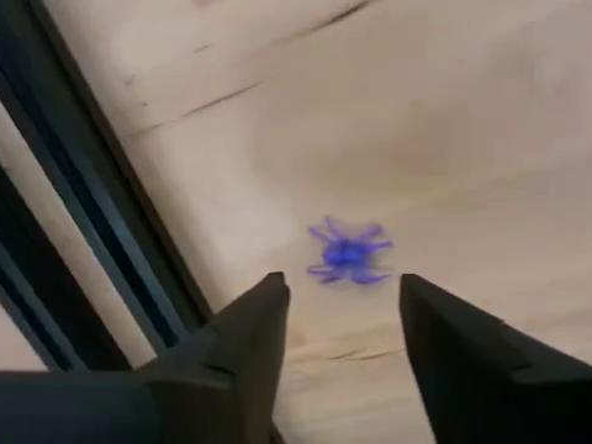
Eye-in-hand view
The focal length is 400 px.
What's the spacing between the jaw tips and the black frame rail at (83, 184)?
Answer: approx. 10.3 cm
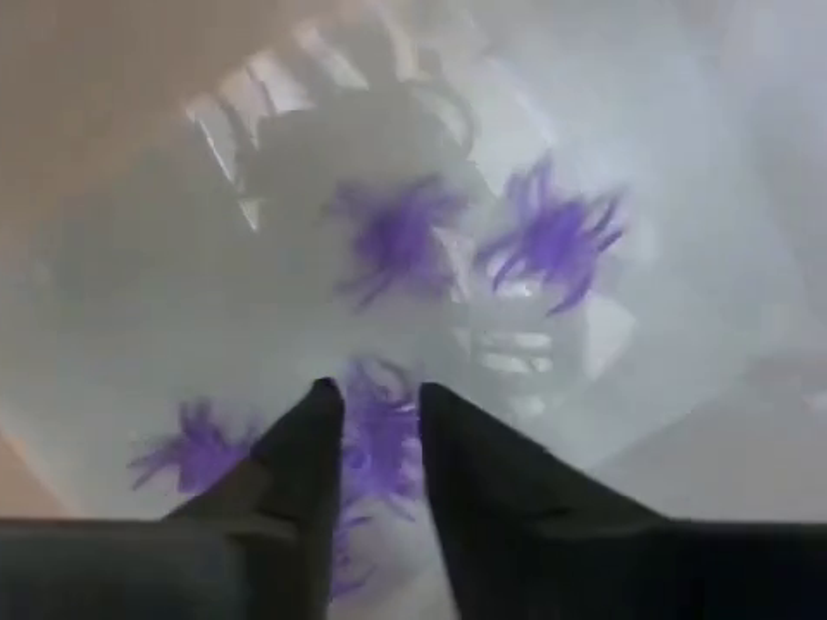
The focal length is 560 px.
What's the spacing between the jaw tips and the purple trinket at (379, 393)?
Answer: approx. 2.8 cm
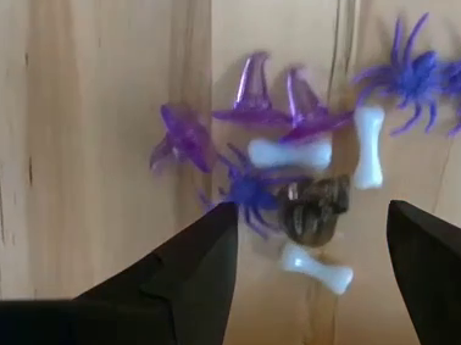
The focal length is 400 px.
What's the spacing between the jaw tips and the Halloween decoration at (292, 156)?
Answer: approx. 2.2 cm
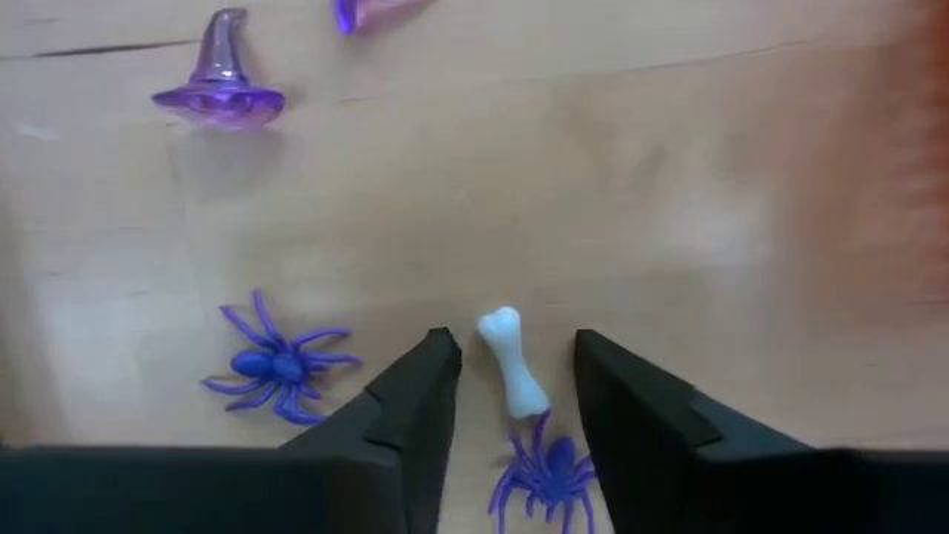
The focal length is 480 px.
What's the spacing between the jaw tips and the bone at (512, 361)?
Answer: approx. 1.4 cm
